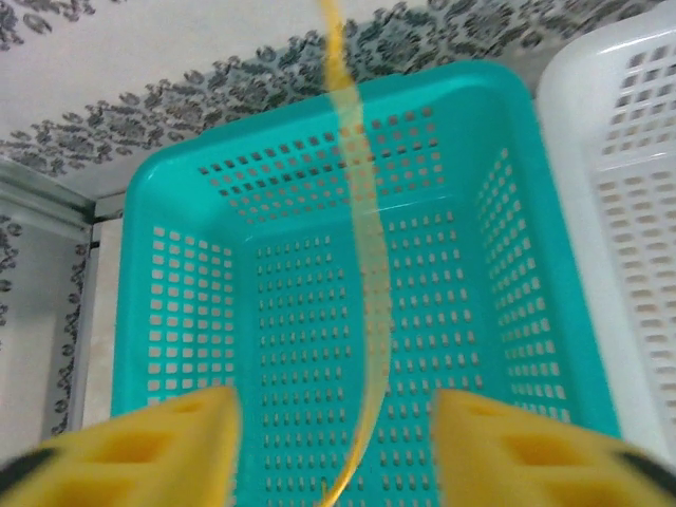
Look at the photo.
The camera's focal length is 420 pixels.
how to center the jaws on the white basket at x=606, y=94? left or right, up or down, how much
Right 0.153 meters, then up 0.053 meters.
Tell me the distance from the viewpoint to the white basket at x=606, y=94.
0.231 meters.
With respect to the gripper, is the teal basket at x=240, y=285 located on the left or on the right?
Left.
What is the projected distance from the fingertips to the teal basket at x=240, y=285 along the approach direction?
0.237 meters.
